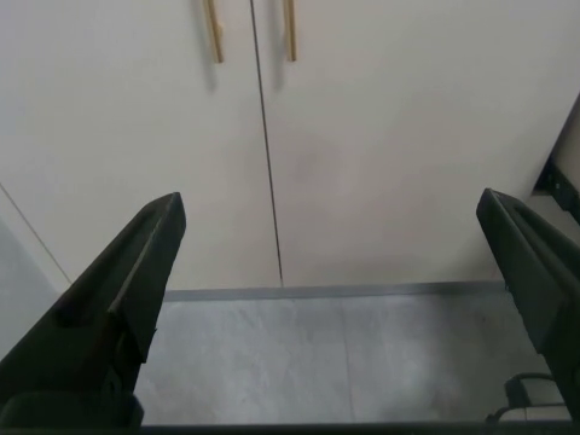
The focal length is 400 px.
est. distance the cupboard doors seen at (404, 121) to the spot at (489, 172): 0.161 m.
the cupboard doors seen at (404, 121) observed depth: 0.488 m.
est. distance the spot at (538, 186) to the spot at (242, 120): 0.461 m.
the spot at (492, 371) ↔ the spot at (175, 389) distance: 0.576 m.
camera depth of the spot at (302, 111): 0.477 m.
